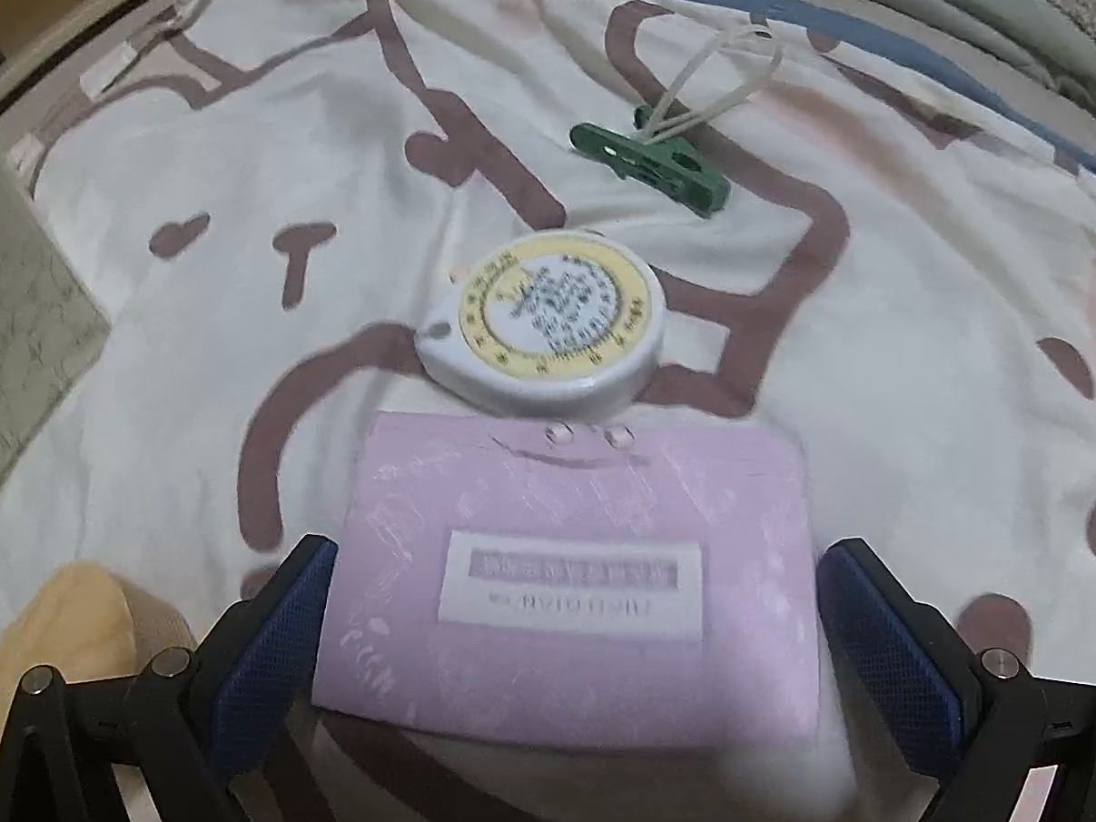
Prompt: Could you tell me the width of the round white tape measure? In m, please.
Response: roughly 0.054 m

Prompt: Give an estimate of the distance between the purple card at (598, 588) and the round white tape measure at (553, 329). In m, please.
Response: roughly 0.056 m

